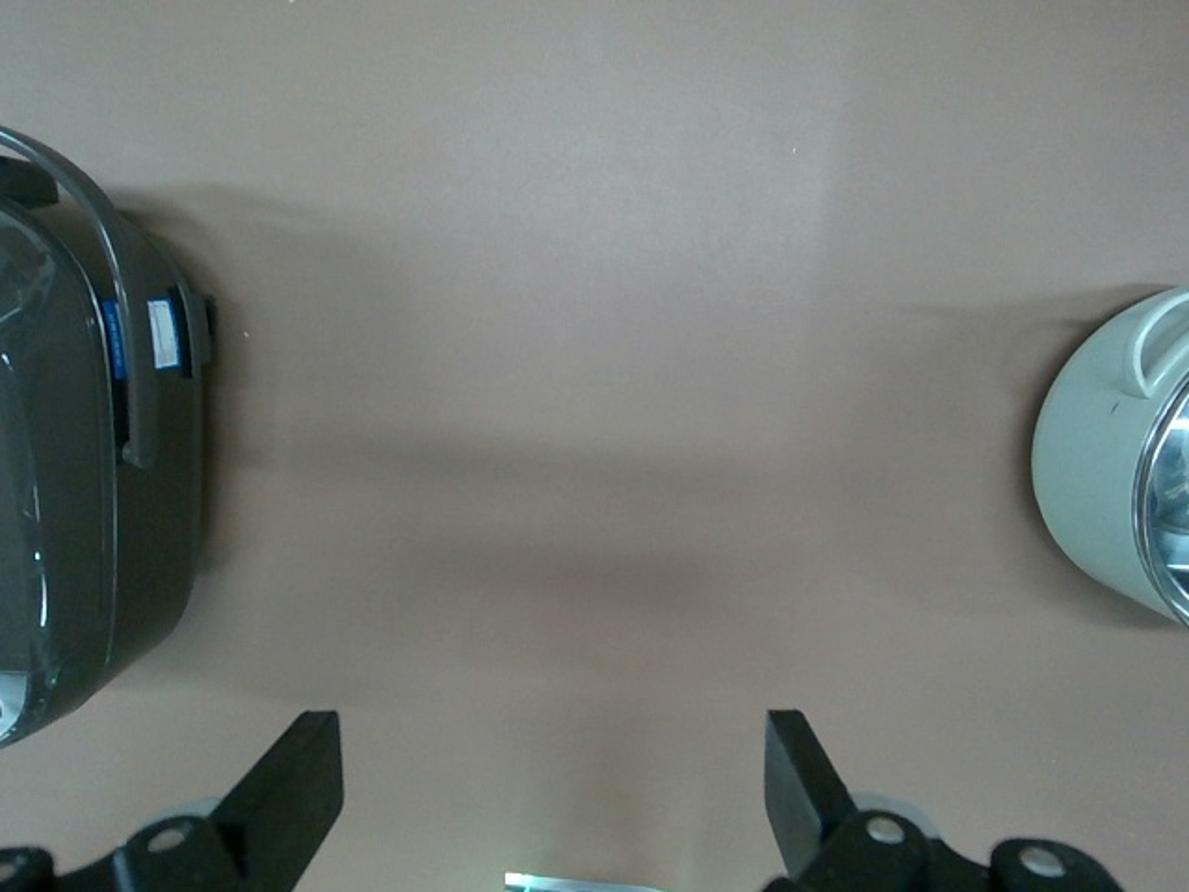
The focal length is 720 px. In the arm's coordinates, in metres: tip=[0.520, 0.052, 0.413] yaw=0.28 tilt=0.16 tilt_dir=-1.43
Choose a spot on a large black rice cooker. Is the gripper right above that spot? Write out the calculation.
Large black rice cooker: pixel (77, 428)
Where the gripper would land: (598, 404)
Gap right in the picture ≈ -0.295 m
Gap up in the picture ≈ 0.021 m, after correcting for the viewing angle (in raw pixels, the point is below the landing spot)
Picture right, in the arm's axes = (cos(yaw), sin(yaw)) = (cos(0.28), sin(0.28)) = (0.961, 0.276)
Picture up, in the arm's axes = (-sin(yaw), cos(yaw)) = (-0.276, 0.961)
Move = gap right · picture right + gap up · picture up = -0.295 · (0.961, 0.276) + 0.021 · (-0.276, 0.961) = (-0.289, -0.061) m
New position = tip + move = (0.520, 0.052) + (-0.289, -0.061) = (0.231, -0.009) m
Length of the move = √((-0.289)² + (-0.061)²) = 0.295 m
Lined up (within 0.02 m)? 0.295 ≥ 0.02, so no
